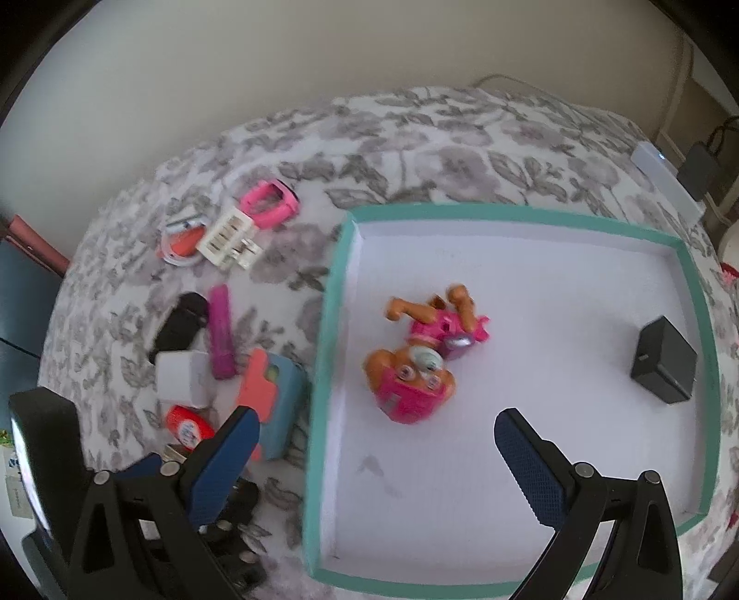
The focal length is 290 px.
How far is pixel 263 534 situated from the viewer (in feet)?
0.481

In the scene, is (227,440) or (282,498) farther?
(282,498)

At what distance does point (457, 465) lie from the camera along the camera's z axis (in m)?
0.142

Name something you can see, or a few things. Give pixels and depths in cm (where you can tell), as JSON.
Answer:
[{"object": "teal-rimmed box", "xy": [324, 323], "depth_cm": 15.7}, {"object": "black adapter cube", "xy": [663, 360]}, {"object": "toy dog", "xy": [420, 356], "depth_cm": 13.5}]

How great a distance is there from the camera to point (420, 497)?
0.140 m

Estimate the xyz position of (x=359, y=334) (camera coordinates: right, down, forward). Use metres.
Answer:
(-0.010, 0.006, 0.181)

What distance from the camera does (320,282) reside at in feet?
0.669

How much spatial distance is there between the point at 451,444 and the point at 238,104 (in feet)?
1.799

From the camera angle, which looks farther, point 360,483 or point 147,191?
point 147,191

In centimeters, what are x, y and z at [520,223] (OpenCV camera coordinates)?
(10.1, -7.1, 17.0)

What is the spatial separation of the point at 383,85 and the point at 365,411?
1.416 feet

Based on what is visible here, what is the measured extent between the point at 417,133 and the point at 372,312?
209mm

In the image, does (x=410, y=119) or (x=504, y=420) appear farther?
(x=410, y=119)

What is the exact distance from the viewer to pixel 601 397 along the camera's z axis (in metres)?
0.134

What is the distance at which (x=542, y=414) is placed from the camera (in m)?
0.141

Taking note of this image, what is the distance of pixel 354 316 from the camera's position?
186 mm

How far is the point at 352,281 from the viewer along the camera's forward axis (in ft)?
0.625

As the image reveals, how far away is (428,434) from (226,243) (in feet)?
0.698
